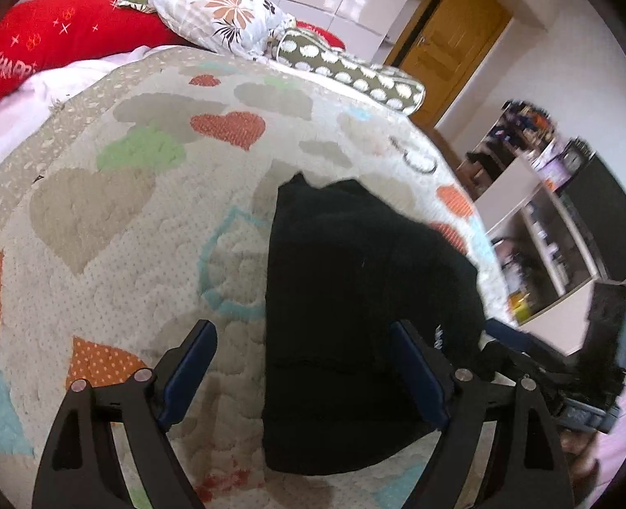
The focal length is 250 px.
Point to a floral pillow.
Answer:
[218, 16]

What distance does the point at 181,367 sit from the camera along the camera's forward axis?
0.241 ft

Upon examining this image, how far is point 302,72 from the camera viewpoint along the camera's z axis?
47.9 centimetres

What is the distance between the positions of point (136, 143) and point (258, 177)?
13.7 centimetres

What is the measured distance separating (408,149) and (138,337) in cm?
46.1

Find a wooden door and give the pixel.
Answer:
(447, 53)

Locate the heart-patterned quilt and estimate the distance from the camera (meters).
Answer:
(123,239), 0.139 meters

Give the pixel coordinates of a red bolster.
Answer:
(61, 37)

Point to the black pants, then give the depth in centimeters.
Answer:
(357, 305), 12.9 centimeters

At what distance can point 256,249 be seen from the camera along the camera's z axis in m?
0.180

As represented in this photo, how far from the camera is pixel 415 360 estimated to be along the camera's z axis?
85 millimetres

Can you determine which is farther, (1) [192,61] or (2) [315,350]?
(1) [192,61]

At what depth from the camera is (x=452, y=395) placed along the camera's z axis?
0.063 m

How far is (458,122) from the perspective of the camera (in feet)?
7.217

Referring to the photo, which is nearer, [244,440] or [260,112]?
[244,440]

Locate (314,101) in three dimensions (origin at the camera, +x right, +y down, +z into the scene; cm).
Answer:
(0.4, -25.8, 37.3)

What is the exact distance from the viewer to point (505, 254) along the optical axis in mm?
1201

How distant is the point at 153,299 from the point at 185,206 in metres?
0.078

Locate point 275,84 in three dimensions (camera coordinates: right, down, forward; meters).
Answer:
(-0.060, -0.284, 0.353)

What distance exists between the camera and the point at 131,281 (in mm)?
128

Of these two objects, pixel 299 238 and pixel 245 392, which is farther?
pixel 299 238

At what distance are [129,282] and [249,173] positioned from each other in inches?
5.69

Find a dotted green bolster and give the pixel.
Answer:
(357, 74)
